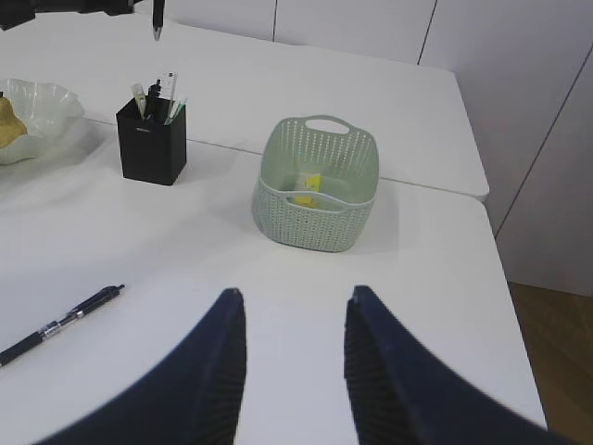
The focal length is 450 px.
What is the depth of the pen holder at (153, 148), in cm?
63.4
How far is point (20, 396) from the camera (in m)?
0.41
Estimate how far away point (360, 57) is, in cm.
121.1
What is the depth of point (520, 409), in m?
0.46
